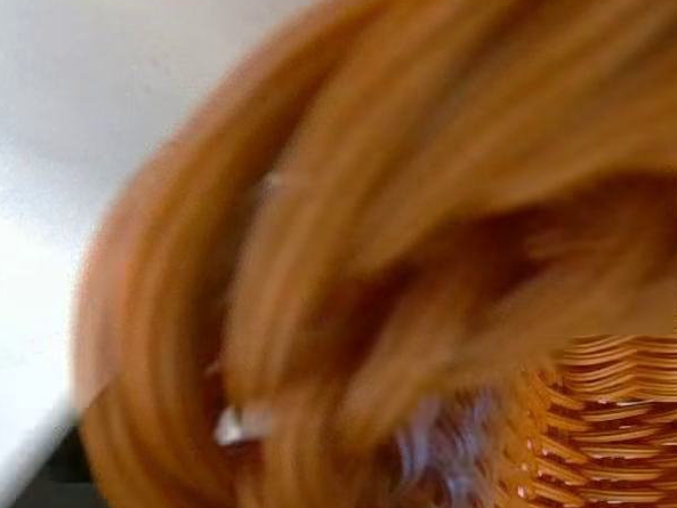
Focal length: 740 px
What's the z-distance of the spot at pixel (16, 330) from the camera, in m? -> Approximately 0.183 m
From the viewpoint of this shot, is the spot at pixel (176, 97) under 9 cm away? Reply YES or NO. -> NO
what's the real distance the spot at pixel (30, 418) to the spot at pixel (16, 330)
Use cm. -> Approximately 3.9 cm
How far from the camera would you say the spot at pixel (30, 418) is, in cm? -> Approximately 21.1 cm
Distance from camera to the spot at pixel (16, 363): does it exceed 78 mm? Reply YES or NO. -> YES
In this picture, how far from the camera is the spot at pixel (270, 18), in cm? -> Approximately 12.5 cm
